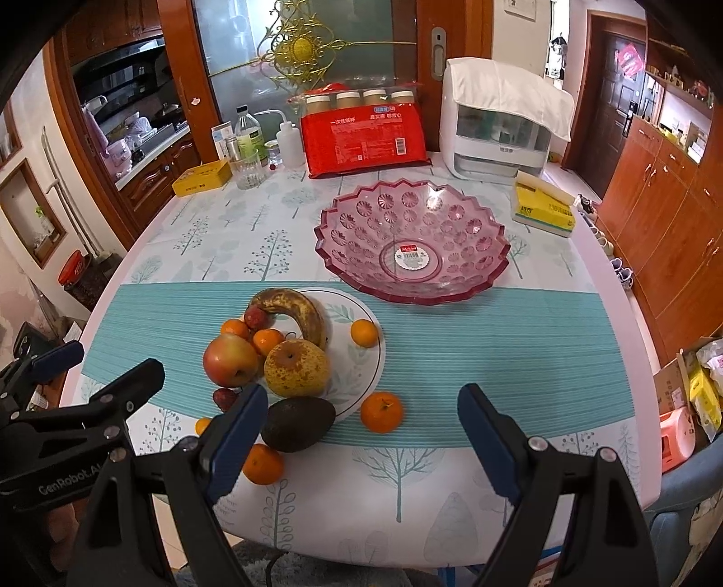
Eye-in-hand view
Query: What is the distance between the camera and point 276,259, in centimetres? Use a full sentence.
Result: Point 276,259 is at a depth of 45.0cm.
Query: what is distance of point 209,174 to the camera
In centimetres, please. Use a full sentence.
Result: From the lens, point 209,174 is about 61.5cm away.
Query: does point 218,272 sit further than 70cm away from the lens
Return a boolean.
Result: false
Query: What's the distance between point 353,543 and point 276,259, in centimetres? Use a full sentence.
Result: Point 353,543 and point 276,259 are 43.0cm apart.
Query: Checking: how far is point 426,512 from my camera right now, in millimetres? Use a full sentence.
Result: Point 426,512 sits 228mm from the camera.
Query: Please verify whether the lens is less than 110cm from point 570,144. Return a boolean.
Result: false
